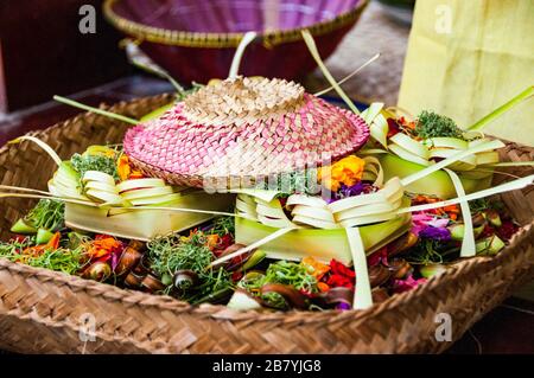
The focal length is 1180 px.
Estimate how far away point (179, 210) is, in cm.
82.6
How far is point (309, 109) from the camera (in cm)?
86.3
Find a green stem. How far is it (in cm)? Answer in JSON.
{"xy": [95, 110], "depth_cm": 98.7}
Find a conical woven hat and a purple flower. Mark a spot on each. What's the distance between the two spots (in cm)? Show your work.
Conical woven hat: at (243, 134), depth ≈ 83.1 cm
Purple flower: at (351, 191), depth ≈ 80.8 cm
Offset in the image plane ≈ 8.4 cm
Depth offset = 83.1 − 80.8 = 2.3 cm
Straight-line distance = √(offset in the image plane² + depth offset²) = √(8.4² + 2.3²) = 8.7 cm
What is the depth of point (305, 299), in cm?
74.7
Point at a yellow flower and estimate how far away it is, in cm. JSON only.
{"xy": [342, 173], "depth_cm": 81.4}
